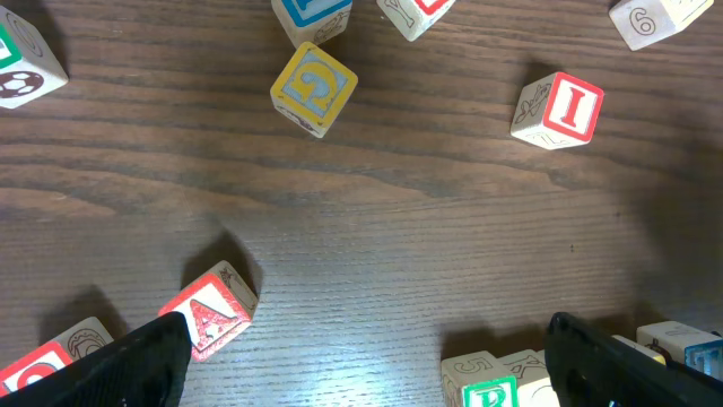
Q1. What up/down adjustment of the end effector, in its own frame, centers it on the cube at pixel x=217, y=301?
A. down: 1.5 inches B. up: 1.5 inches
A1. A

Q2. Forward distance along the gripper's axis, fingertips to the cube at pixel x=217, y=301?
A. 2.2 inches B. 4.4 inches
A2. A

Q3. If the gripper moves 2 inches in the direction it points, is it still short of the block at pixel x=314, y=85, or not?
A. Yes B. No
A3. A

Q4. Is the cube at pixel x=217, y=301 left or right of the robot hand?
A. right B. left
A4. B

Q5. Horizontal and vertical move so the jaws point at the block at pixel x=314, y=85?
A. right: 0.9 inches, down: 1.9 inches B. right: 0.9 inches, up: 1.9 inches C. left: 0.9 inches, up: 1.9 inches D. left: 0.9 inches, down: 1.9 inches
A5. C

